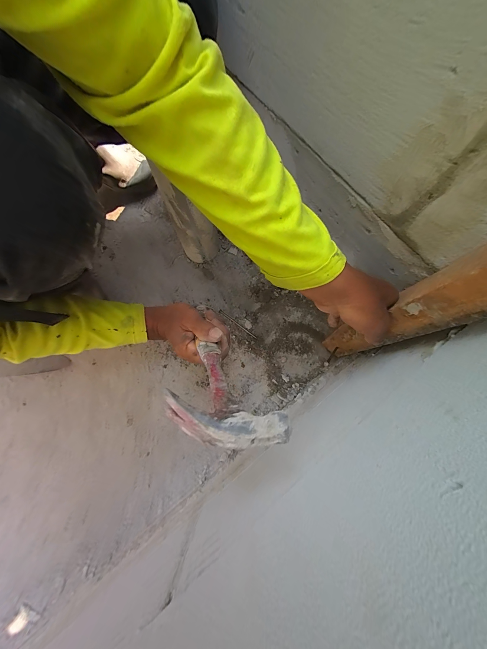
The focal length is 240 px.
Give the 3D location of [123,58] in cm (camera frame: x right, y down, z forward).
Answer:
(-7.3, -16.2, 14.7)

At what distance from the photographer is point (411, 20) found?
169 millimetres

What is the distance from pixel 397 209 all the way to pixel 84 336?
40.9cm

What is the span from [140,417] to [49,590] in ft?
0.92

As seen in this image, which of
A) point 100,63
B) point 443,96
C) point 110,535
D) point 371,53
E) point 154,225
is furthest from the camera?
point 154,225

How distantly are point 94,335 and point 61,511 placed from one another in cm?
33.9

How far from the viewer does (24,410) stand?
453mm

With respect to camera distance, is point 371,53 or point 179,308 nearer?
point 371,53

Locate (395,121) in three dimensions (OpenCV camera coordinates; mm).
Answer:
(133, -178, 212)

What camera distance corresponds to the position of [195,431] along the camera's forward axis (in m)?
0.18

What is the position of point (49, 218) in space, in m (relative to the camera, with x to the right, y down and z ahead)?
(-0.131, -0.071, 0.163)

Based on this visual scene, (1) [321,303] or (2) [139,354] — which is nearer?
(1) [321,303]

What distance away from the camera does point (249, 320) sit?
49.9cm

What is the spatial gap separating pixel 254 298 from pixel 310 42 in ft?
1.17

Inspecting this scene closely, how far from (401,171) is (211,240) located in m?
0.33

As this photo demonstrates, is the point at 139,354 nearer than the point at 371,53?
No

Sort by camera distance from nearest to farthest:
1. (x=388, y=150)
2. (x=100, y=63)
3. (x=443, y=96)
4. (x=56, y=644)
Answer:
(x=100, y=63), (x=443, y=96), (x=388, y=150), (x=56, y=644)

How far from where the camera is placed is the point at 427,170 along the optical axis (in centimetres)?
21.3

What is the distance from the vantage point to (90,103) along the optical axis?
0.17 meters

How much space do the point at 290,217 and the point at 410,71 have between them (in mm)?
137

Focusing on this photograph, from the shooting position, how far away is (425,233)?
0.25 metres

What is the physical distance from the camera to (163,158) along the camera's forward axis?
7.66 inches

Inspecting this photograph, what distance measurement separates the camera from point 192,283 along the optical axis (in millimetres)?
525
